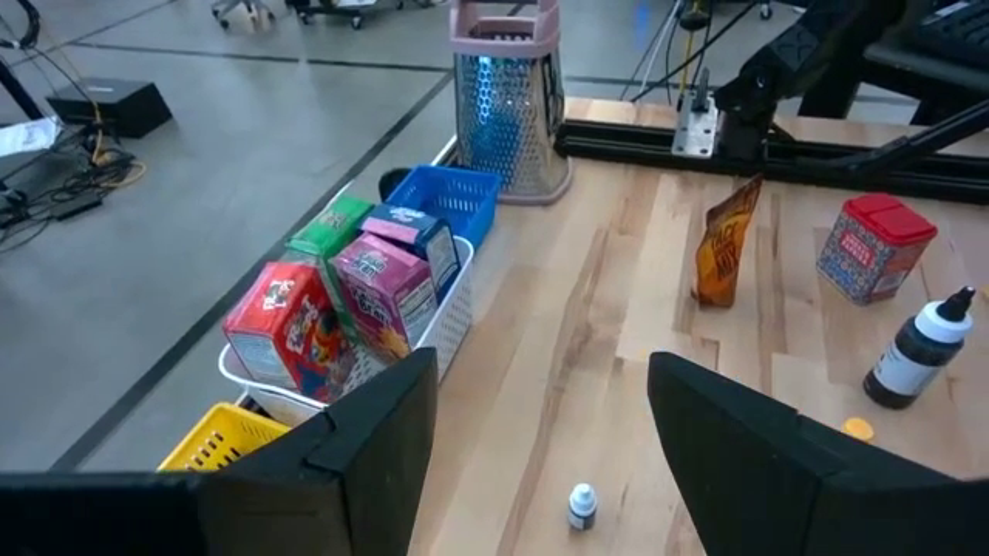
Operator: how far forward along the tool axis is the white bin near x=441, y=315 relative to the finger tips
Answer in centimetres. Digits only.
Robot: 27.1
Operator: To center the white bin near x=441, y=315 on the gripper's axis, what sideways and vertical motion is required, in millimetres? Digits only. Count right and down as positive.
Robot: (-57, 106)
